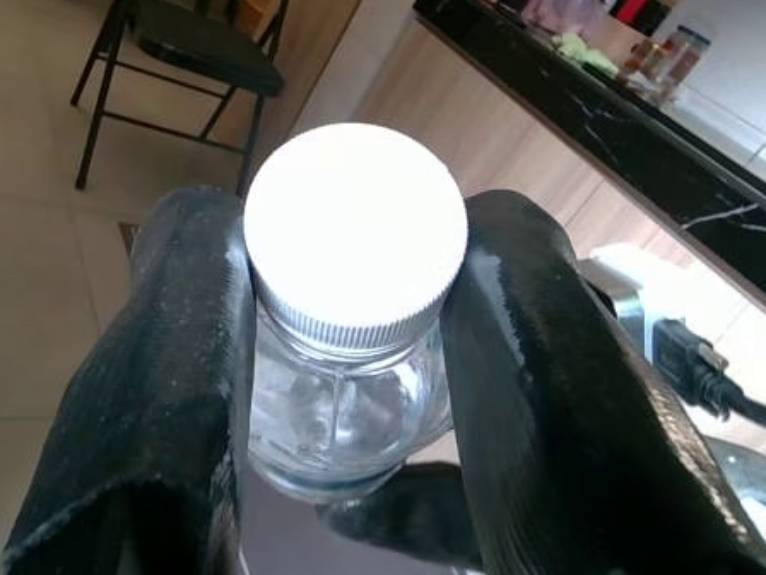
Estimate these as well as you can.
Would you mind estimating how wide the white cap at (x=354, y=221) is? Tell me briefly. Answer: 2.7 cm
